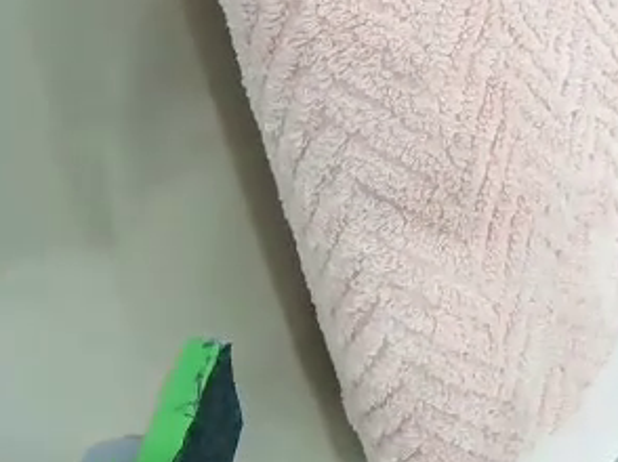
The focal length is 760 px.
Input: Which is the closer of the two, the spot at pixel (261,389) or the spot at pixel (173,95)?
Output: spot at pixel (173,95)
Input: Is the camera more than 0.4 m away from the spot at pixel (469,110)? Write 1 for yes and 0 for no.
Output: 0
Input: The spot at pixel (221,34): less than 0.1 m from camera? Write 1 for yes and 0 for no.
Output: 0
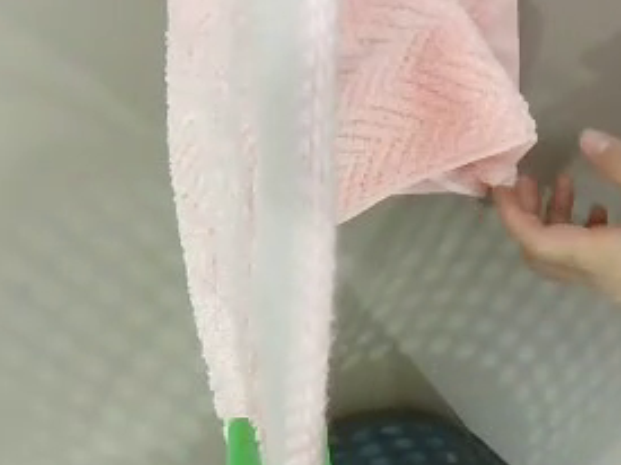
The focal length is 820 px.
Input: Which is the closer of the two, the spot at pixel (473,55) or the spot at pixel (445,348)?
Output: spot at pixel (473,55)
Input: Is the camera more than 0.2 m away from the spot at pixel (592,353)? Write 1 for yes and 0 for no.
Output: 1
Input: The spot at pixel (188,317): less than 0.9 m from camera? Write 1 for yes and 0 for no.
Output: 1
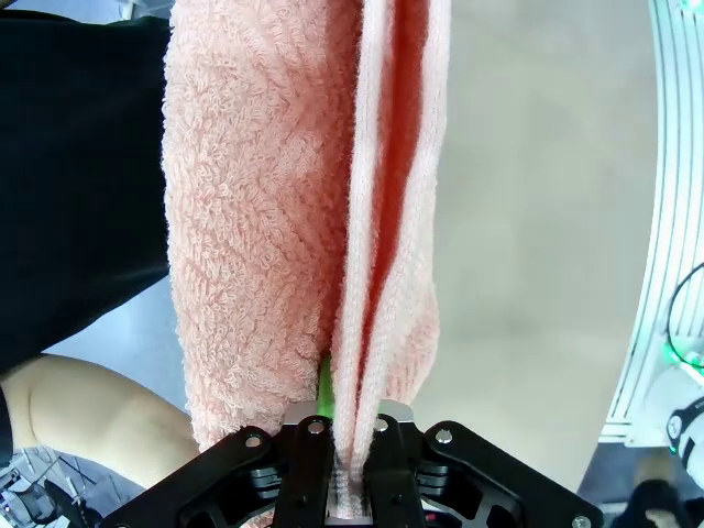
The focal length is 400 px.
Input: Which is the closer of the two, the spot at pixel (579,34) or the spot at pixel (591,418)?
Output: spot at pixel (579,34)
Input: Is the camera more than 0.2 m away from the spot at pixel (620,92)? Write 1 for yes and 0 for no.
Output: 1
Input: The spot at pixel (483,212): less than 0.8 m from camera? Write 1 for yes and 0 for no.
Output: 1
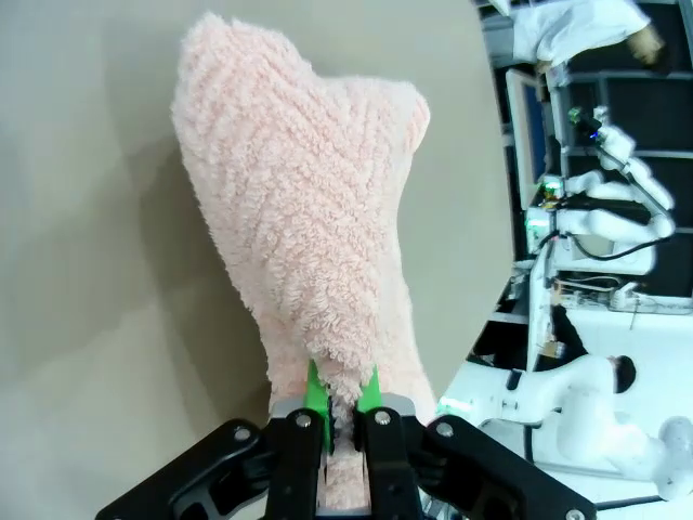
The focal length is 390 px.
Input: Which is the closer of the two, the spot at pixel (177,285) or the spot at pixel (309,411)?
Output: spot at pixel (309,411)
Input: Is the camera more than 0.13 m away from the spot at pixel (300,457)? Write 1 for yes and 0 for no.
Output: 0
Input: The spot at pixel (186,135): less than 0.28 m from camera? Write 1 for yes and 0 for no.
Output: 1
